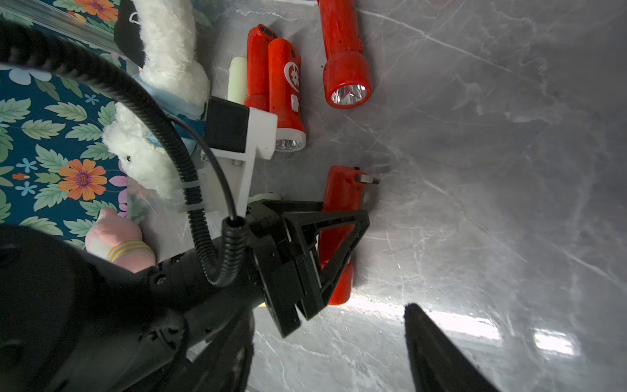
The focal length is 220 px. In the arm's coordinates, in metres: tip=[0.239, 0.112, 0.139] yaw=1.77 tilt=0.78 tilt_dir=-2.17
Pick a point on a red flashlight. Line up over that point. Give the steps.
Red flashlight: at (347, 68)
Going straight down, the gripper lands at: (405, 258)
Gap right in the image: about -0.037 m
Gap up in the image: about 0.160 m
Image right, in the arm's axes = (cos(yaw), sin(yaw)) = (cos(1.77), sin(1.77)) = (-0.198, 0.980)
Image up, in the arm's axes = (-sin(yaw), cos(yaw)) = (-0.980, -0.198)
Move = gap right * image right + gap up * image up = -0.037 * (-0.198, 0.980) + 0.160 * (-0.980, -0.198) = (-0.149, -0.068) m
Target = tip + move = (0.239, 0.112) + (-0.149, -0.068) = (0.090, 0.044) m
Length of the move = sqrt((-0.149)^2 + (-0.068)^2) = 0.164 m
Lined up before the move (within 0.02 m)? 0.164 >= 0.02, so no
